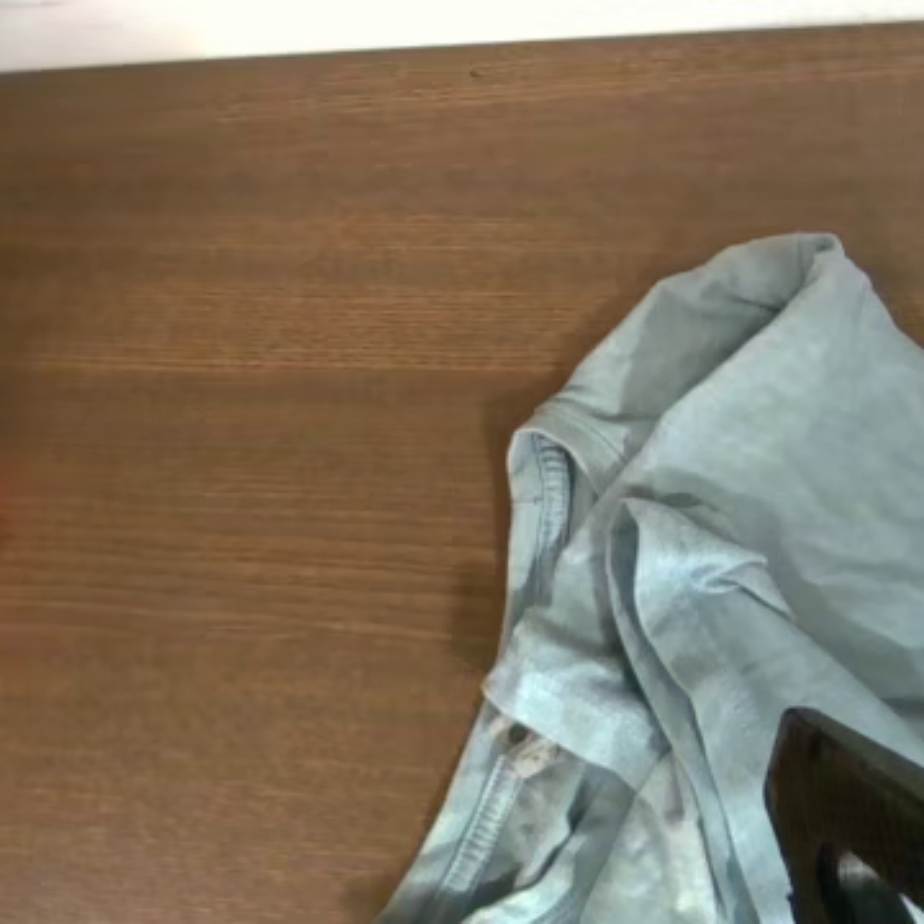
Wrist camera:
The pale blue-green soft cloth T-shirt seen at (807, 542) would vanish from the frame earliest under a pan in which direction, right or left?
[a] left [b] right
a
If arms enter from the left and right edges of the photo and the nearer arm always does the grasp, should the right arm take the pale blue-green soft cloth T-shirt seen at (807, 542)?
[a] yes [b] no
a
